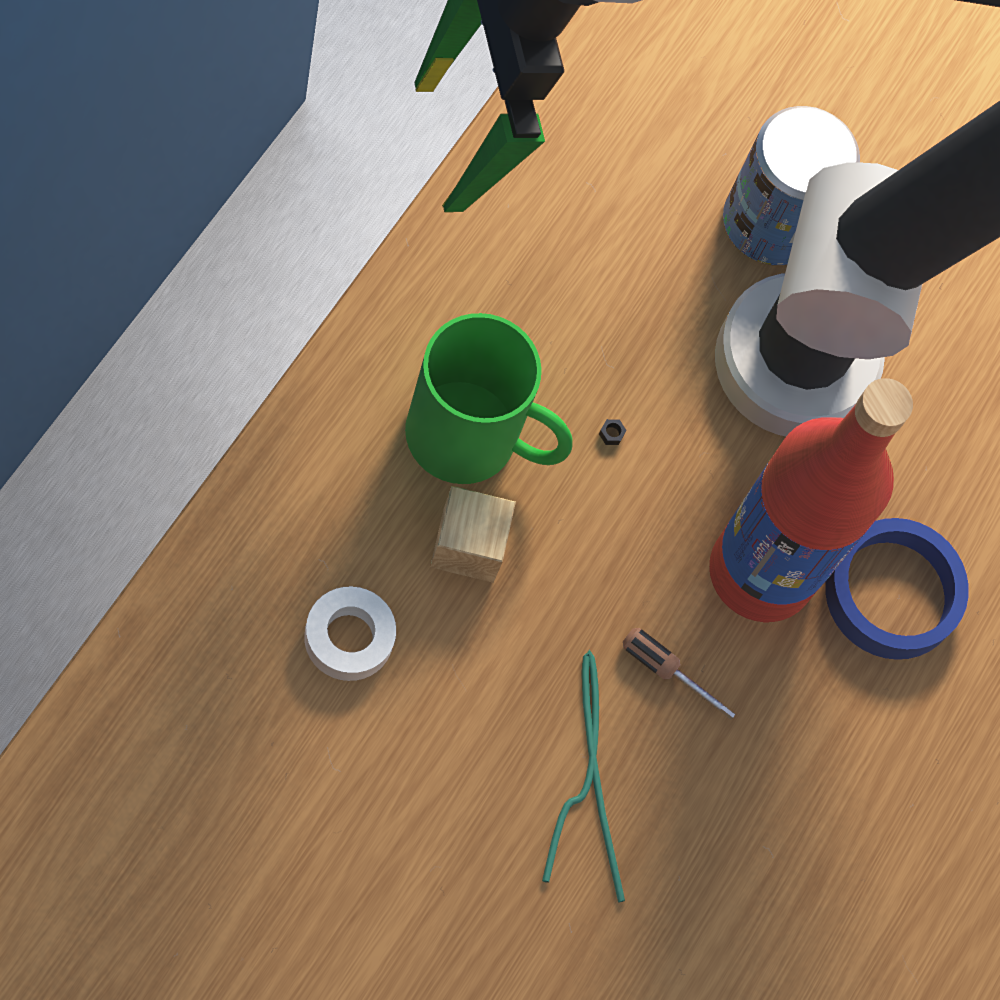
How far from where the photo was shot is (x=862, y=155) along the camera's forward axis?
1.829 m

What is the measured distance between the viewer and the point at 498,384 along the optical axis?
1.696 meters

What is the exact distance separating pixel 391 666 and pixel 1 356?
2.468ft

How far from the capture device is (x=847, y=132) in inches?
67.14

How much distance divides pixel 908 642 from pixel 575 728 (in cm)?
23.6

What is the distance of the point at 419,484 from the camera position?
1.686 m

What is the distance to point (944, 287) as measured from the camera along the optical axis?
1.799 m

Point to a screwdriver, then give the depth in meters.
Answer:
(665,664), 1.647 meters

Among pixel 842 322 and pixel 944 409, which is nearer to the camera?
pixel 842 322

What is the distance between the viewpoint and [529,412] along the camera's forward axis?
1613mm

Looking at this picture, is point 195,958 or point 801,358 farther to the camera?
point 801,358

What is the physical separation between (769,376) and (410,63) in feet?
3.743

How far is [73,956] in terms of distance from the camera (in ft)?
5.055

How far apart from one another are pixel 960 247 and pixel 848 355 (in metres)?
0.150

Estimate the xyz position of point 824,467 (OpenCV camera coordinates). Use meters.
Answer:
(0.197, -0.020, 1.485)

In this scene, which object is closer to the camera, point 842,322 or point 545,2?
point 545,2

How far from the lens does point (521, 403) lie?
5.470ft

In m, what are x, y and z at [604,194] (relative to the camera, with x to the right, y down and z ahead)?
(0.076, -0.223, 1.786)
